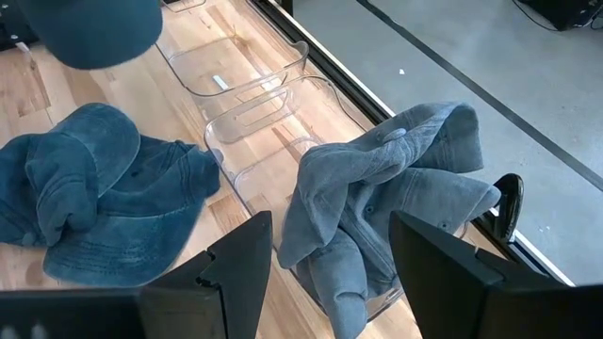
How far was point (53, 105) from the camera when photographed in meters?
0.48

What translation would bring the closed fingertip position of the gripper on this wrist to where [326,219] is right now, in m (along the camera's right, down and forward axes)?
(0.003, 0.018, 0.116)

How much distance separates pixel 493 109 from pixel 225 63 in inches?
65.51

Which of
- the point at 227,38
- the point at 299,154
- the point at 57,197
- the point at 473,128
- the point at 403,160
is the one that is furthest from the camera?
the point at 227,38

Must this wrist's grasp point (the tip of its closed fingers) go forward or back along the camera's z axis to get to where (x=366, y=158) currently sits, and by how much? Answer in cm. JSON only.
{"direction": "forward", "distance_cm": 8.9}

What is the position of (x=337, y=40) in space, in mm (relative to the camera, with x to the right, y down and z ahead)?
(200, -853, 2014)

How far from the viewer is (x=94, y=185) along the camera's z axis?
342 millimetres

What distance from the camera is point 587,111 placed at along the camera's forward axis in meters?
1.71

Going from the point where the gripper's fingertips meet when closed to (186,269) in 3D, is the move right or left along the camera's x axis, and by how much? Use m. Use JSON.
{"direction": "left", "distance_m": 0.036}

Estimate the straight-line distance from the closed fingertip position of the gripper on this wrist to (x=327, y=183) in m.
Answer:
0.09

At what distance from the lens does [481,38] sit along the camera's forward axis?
6.807ft

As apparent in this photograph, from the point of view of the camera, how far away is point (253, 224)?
0.301 feet

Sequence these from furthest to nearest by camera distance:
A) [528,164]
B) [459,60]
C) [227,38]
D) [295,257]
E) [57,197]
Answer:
[459,60] > [528,164] > [227,38] > [57,197] > [295,257]

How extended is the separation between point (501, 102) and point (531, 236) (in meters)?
0.82

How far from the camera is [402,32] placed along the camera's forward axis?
2.09 meters

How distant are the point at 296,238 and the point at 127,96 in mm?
424

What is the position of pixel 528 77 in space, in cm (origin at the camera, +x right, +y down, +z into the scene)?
(135.5, -56.6, 185.5)

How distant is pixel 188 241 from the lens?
0.37 m

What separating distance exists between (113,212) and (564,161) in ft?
6.27

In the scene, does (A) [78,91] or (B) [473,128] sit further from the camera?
(A) [78,91]

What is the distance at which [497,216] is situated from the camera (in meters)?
0.38

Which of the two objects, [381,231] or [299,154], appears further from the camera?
[299,154]

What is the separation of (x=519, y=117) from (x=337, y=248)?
6.131 feet

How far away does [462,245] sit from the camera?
76 mm

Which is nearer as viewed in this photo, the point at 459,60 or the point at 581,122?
the point at 581,122

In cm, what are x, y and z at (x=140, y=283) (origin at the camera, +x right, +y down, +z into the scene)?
(-17.8, 12.2, 32.3)

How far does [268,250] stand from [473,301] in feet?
0.19
